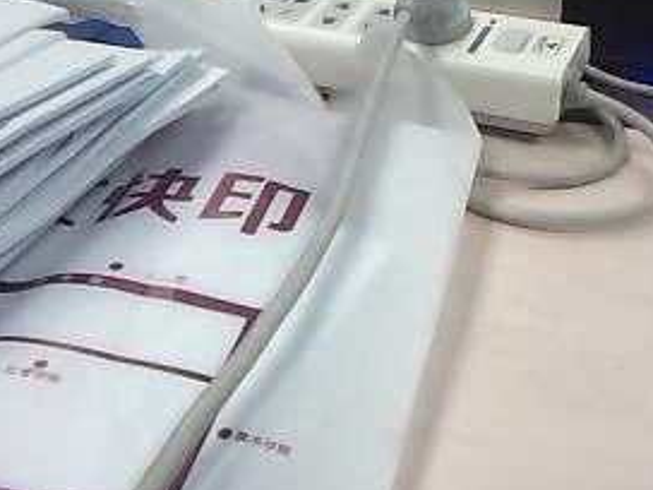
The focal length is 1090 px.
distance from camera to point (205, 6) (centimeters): 53.9
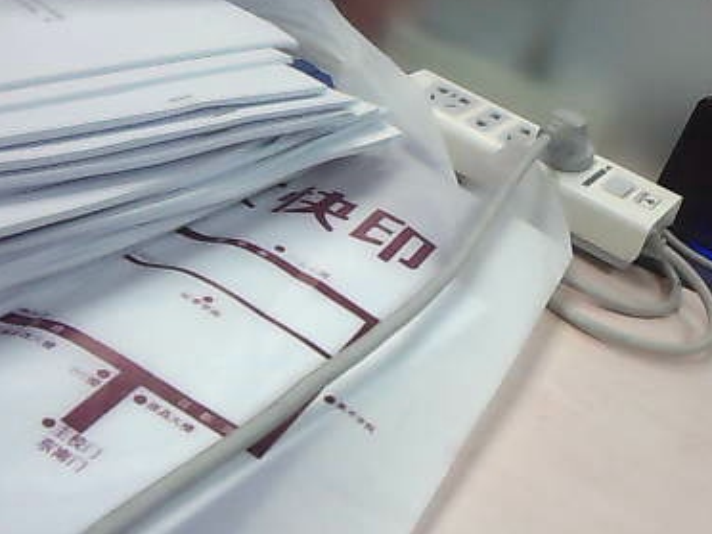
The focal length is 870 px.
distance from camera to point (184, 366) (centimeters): 29.6
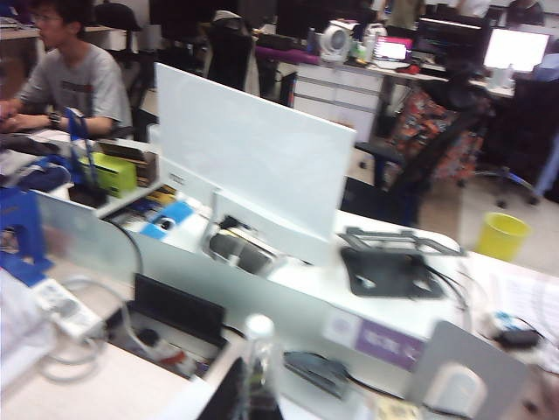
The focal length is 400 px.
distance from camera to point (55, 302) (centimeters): 83.3
